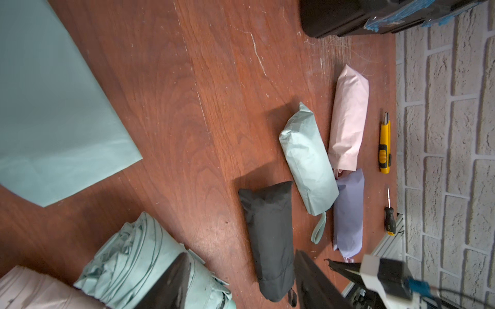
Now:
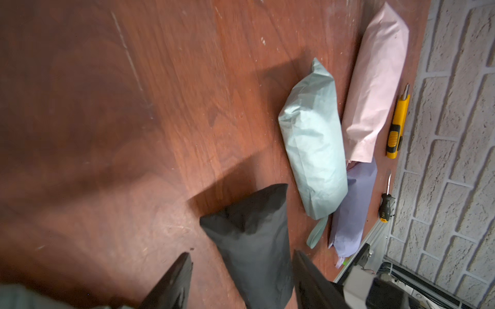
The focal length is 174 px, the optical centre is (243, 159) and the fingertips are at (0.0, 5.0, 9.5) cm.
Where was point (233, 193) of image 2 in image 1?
[252, 186]
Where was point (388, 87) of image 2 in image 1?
[358, 116]
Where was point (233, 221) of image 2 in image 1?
[258, 194]
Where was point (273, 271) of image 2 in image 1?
[282, 241]
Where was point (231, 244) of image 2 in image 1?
[256, 209]
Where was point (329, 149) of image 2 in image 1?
[315, 158]
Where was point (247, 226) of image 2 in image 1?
[267, 199]
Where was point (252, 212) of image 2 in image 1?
[269, 192]
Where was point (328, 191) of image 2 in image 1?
[320, 190]
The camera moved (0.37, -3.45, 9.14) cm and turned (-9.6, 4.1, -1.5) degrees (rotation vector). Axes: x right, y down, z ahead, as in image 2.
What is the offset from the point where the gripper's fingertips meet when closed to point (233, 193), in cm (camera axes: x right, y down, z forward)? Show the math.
Match in image 1: (252, 186)
Lens distortion: small
Without the rotation = (252, 186) rotated by (9.6, -4.1, 1.5) degrees = (239, 157)
Disparity in y = 157 - 193 = -36 px
Pixels from centre = 157 - 159 = -2 px
Depth = (focal length × move down - pixels from centre × move ahead) / disparity = (174 × (-3.45) - (-2) × 9.14) / (-36) = (-600.3 - (-18.28)) / (-36) = -582.02 / (-36) = 16.2 cm
Right of the camera ≈ -1.0 cm
Down from the camera ≈ 3.0 cm
From the fingertips = (right, down, depth) - fingertips = (-1.0, 3.0, 16.2) - (0.0, 5.0, 9.5) = (-1.0, -2.0, 6.7) cm
Between the fingers? no
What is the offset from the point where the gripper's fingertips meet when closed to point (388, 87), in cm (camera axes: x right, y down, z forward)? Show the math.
Match in image 1: (358, 116)
Lens distortion: small
Without the rotation = (358, 116) rotated by (9.6, -4.1, 1.5) degrees = (348, 89)
Disparity in x = 348 - 388 = -40 px
Pixels from centre = 348 - 243 = 105 px
Depth = (focal length × move right - pixels from centre × move ahead) / disparity = (174 × 0.37 - 105 × 9.14) / (-40) = (64.38 - 959.7) / (-40) = -895.32 / (-40) = 22.4 cm
Right of the camera ≈ 18.7 cm
Down from the camera ≈ -8.7 cm
From the fingertips = (right, down, depth) - fingertips = (18.7, -8.7, 22.4) - (0.0, 5.0, 9.5) = (18.7, -13.7, 12.9) cm
Between the fingers? no
